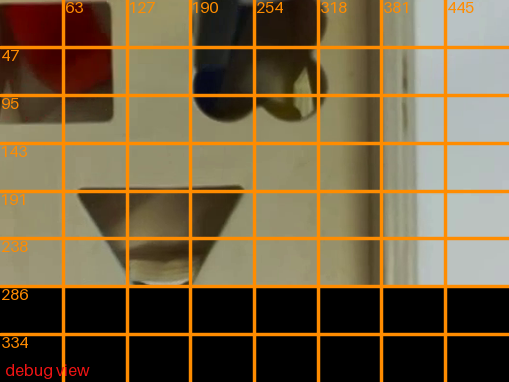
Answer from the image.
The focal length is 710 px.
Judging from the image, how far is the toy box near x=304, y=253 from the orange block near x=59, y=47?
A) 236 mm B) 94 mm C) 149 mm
B) 94 mm
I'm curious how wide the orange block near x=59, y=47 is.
26 mm
